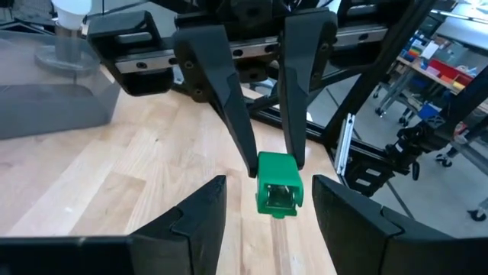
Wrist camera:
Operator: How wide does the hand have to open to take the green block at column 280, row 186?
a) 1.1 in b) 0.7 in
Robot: b
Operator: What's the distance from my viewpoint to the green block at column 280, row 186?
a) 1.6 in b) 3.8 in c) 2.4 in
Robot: b
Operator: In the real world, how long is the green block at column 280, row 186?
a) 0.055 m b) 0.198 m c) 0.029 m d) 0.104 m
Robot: c
